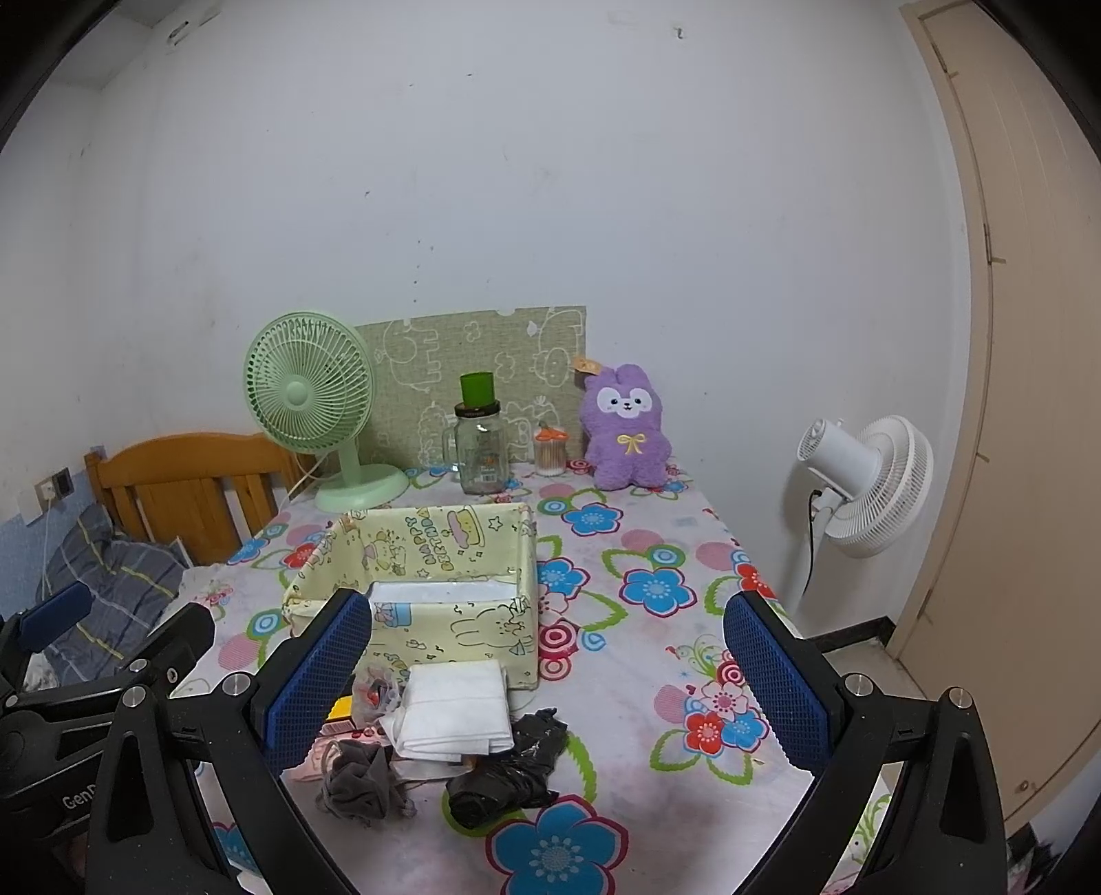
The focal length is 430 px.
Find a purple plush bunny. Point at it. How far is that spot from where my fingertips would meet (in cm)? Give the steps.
Where the fingertips would meet: pixel (551, 588), depth ≈ 12.9 cm
Purple plush bunny: pixel (627, 431), depth ≈ 64.7 cm
Ahead = object depth - fingertip depth = 64.7 - 12.9 = 51.8 cm
Right of the fingertips ≈ 12.2 cm
Down from the fingertips ≈ -9.9 cm
Straight-line distance = √(ahead² + right² + down²) = √(51.8² + 12.2² + (-9.9)²) = 54.1 cm
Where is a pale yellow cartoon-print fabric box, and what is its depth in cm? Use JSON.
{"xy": [427, 572], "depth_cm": 42.3}
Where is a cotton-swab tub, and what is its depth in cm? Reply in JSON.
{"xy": [551, 451], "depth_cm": 70.3}
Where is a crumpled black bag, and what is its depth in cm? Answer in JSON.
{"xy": [510, 768], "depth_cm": 20.8}
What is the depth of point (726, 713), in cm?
26.6
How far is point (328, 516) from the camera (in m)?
0.614
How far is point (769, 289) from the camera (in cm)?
68.0
